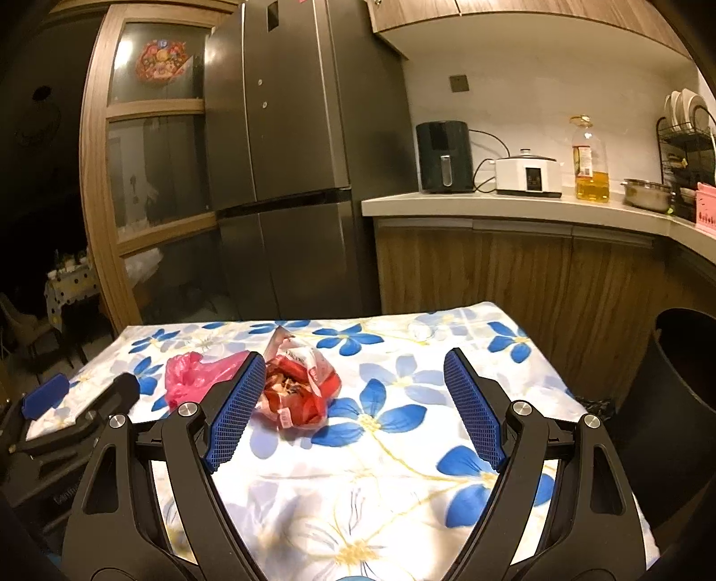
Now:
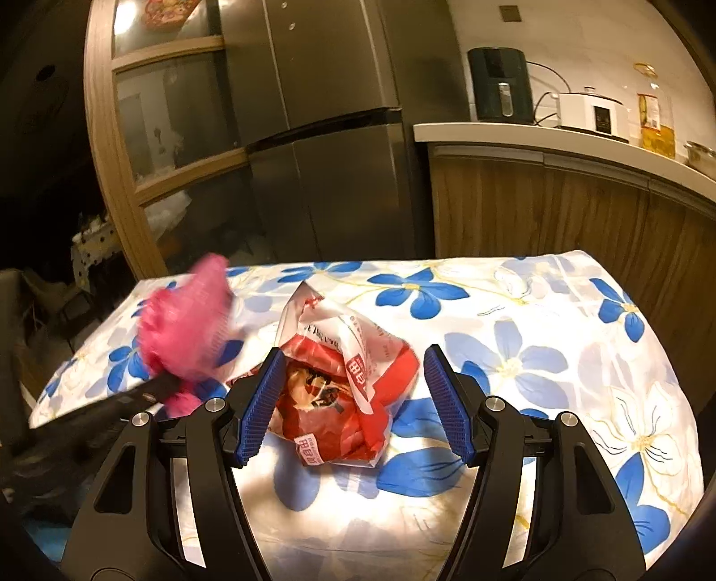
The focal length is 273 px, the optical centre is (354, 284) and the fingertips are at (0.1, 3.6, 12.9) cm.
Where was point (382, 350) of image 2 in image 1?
[321, 370]
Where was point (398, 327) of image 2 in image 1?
[330, 360]
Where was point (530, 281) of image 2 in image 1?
[436, 329]
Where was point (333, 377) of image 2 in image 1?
[297, 379]
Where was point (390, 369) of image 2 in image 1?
[326, 381]
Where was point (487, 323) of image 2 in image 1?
[392, 357]
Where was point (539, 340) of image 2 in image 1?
[430, 367]
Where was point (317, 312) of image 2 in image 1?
[291, 343]
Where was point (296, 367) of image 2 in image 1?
[277, 372]
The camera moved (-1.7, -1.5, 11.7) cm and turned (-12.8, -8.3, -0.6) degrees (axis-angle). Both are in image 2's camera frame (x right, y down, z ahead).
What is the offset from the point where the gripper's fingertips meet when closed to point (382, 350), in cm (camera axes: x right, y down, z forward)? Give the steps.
In image 1: (321, 370)
Lens distortion: too large to triangulate
Depth by eye ≈ 12.6 cm
Right of the camera = (x - centre x) * depth / focal length = (382 - 354) * 12.6 / 273 = 1.3 cm
Down from the camera = (y - centre y) * depth / focal length = (350 - 284) * 12.6 / 273 = 3.0 cm
From the fingertips = (right, down, depth) - fingertips = (1.3, 3.0, 12.6) - (0.1, 3.6, 12.9) = (1.2, -0.6, -0.3) cm
Between the fingers? yes
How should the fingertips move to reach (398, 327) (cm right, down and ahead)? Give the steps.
In image 1: (330, 360)
Lens distortion: too large to triangulate
Depth by eye ≈ 20.9 cm
Right of the camera = (x - centre x) * depth / focal length = (398 - 354) * 20.9 / 273 = 3.4 cm
Down from the camera = (y - centre y) * depth / focal length = (327 - 284) * 20.9 / 273 = 3.3 cm
From the fingertips = (right, down, depth) - fingertips = (3.4, 3.3, 20.9) - (0.1, 3.6, 12.9) = (3.3, -0.3, 8.0) cm
Between the fingers? no
